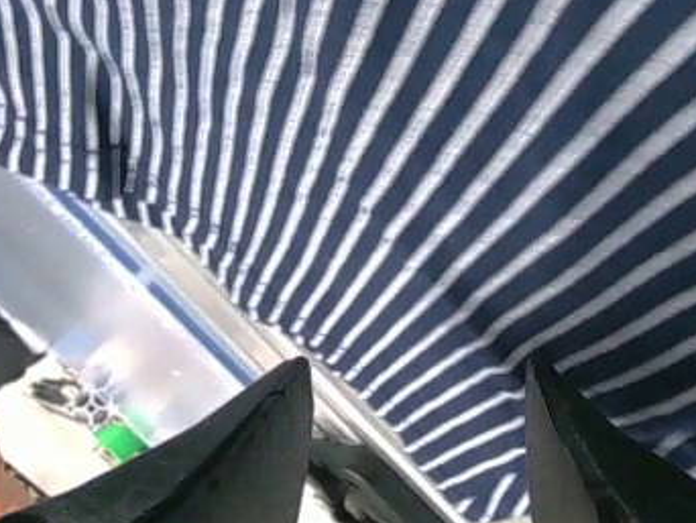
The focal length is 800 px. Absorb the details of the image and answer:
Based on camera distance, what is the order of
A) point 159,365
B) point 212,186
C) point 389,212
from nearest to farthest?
point 389,212 < point 212,186 < point 159,365

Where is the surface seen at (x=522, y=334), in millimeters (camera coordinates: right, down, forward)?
(31, 13, 142)

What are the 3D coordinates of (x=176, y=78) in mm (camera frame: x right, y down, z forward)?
(-33, -35, 161)

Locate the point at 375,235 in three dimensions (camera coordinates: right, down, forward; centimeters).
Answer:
(0.5, -0.5, 15.3)

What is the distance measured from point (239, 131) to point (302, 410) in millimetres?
56

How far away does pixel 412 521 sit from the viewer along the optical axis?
281mm

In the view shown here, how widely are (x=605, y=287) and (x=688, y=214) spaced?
0.078ft

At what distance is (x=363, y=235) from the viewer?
0.514 feet

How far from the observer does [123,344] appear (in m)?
0.426

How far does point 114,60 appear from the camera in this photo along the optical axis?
0.174 metres

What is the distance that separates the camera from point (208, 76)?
15.3 cm

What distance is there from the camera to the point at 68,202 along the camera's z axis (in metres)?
0.285

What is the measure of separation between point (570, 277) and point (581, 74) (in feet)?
0.125

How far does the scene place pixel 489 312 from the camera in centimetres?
14.4

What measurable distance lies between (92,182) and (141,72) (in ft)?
0.155

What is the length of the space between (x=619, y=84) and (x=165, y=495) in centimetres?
6.7

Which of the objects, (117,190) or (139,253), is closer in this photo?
(117,190)

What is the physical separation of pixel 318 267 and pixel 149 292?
0.138 meters

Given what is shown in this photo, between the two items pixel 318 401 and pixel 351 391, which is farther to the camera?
pixel 318 401

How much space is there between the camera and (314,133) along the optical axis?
141 millimetres

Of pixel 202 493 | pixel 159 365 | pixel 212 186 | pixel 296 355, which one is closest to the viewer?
pixel 202 493

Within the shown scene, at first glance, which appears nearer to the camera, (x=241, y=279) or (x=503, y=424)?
(x=503, y=424)

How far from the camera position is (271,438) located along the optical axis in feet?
0.388
